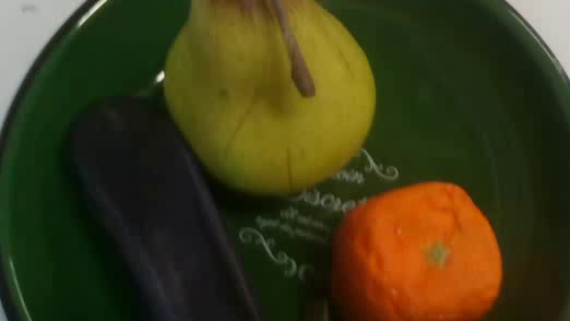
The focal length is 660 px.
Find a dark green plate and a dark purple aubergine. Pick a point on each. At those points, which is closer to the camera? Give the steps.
Dark green plate: pixel (513, 70), depth ≈ 27.5 cm
Dark purple aubergine: pixel (165, 235), depth ≈ 22.0 cm
Depths: 22.0 < 27.5
Answer: dark purple aubergine
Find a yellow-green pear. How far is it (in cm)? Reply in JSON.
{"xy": [268, 92], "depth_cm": 21.3}
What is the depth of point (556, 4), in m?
0.312
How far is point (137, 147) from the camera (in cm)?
23.3
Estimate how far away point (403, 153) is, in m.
0.281
